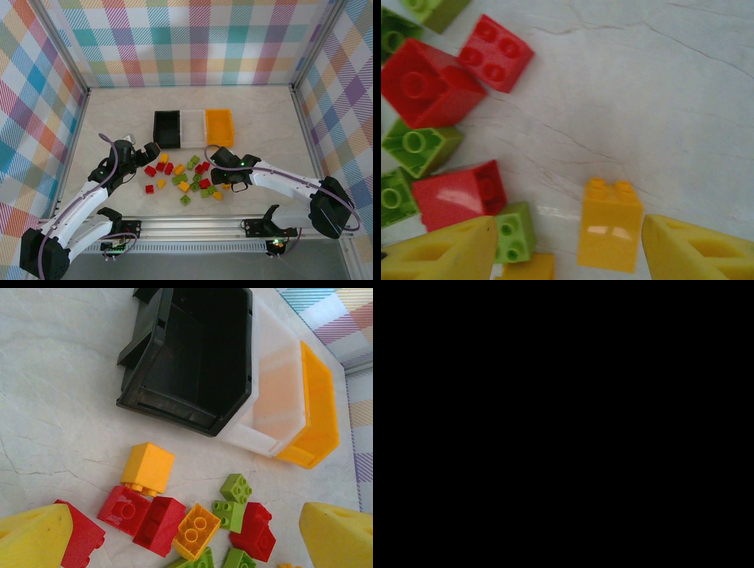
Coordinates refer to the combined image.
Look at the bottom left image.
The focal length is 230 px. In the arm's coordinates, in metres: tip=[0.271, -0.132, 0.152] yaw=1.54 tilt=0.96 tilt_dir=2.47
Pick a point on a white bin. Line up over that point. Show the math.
White bin: pixel (277, 405)
Spot straight below the gripper: (81, 503)
Gap right in the image ≈ 0.250 m
Gap up in the image ≈ 0.132 m
Image right, in the arm's axes = (cos(yaw), sin(yaw)) = (cos(1.54), sin(1.54)) = (0.031, 1.000)
Image up, in the arm's axes = (-sin(yaw), cos(yaw)) = (-1.000, 0.031)
Move = gap right × image right + gap up × image up = 0.250 × (0.031, 1.000) + 0.132 × (-1.000, 0.031) = (-0.124, 0.254) m
New position = tip + move = (0.271, -0.132) + (-0.124, 0.254) = (0.147, 0.122) m
Length of the move = √((-0.124)² + 0.254²) = 0.283 m
Lined up to begin with (within 0.02 m)? 0.283 ≥ 0.02, so no
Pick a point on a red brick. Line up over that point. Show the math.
Red brick: pixel (81, 536)
Spot straight below the gripper: (81, 503)
Gap right in the image ≈ -0.006 m
Gap up in the image ≈ -0.021 m
Image right, in the arm's axes = (cos(yaw), sin(yaw)) = (cos(1.54), sin(1.54)) = (0.031, 1.000)
Image up, in the arm's axes = (-sin(yaw), cos(yaw)) = (-1.000, 0.031)
Move = gap right × image right + gap up × image up = -0.006 × (0.031, 1.000) + (-0.021) × (-1.000, 0.031) = (0.021, -0.007) m
New position = tip + move = (0.271, -0.132) + (0.021, -0.007) = (0.292, -0.139) m
Length of the move = √(0.021² + (-0.007)²) = 0.022 m
Lined up to begin with (within 0.02 m)? 0.022 ≥ 0.02, so no
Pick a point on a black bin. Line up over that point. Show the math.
Black bin: pixel (192, 358)
Spot straight below the gripper: (81, 503)
Gap right in the image ≈ 0.120 m
Gap up in the image ≈ 0.180 m
Image right, in the arm's axes = (cos(yaw), sin(yaw)) = (cos(1.54), sin(1.54)) = (0.031, 1.000)
Image up, in the arm's axes = (-sin(yaw), cos(yaw)) = (-1.000, 0.031)
Move = gap right × image right + gap up × image up = 0.120 × (0.031, 1.000) + 0.180 × (-1.000, 0.031) = (-0.176, 0.126) m
New position = tip + move = (0.271, -0.132) + (-0.176, 0.126) = (0.095, -0.006) m
Length of the move = √((-0.176)² + 0.126²) = 0.216 m
Lined up to begin with (within 0.02 m)? 0.216 ≥ 0.02, so no
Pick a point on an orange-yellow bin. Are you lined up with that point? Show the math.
Orange-yellow bin: pixel (321, 416)
Spot straight below the gripper: (81, 503)
Gap right in the image ≈ 0.372 m
Gap up in the image ≈ 0.136 m
Image right, in the arm's axes = (cos(yaw), sin(yaw)) = (cos(1.54), sin(1.54)) = (0.031, 1.000)
Image up, in the arm's axes = (-sin(yaw), cos(yaw)) = (-1.000, 0.031)
Move = gap right × image right + gap up × image up = 0.372 × (0.031, 1.000) + 0.136 × (-1.000, 0.031) = (-0.124, 0.376) m
New position = tip + move = (0.271, -0.132) + (-0.124, 0.376) = (0.147, 0.244) m
Length of the move = √((-0.124)² + 0.376²) = 0.396 m
Lined up (within 0.02 m)? 0.396 ≥ 0.02, so no
